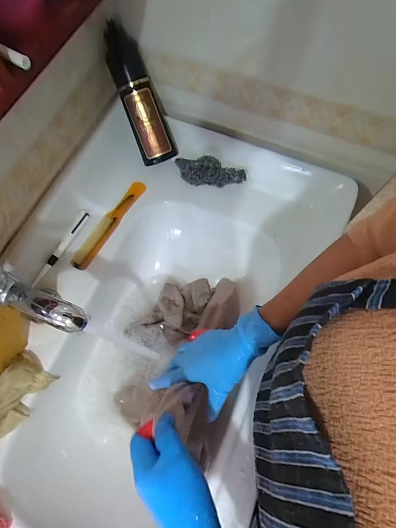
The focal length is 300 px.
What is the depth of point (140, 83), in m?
0.507
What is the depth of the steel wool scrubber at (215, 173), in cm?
56.1
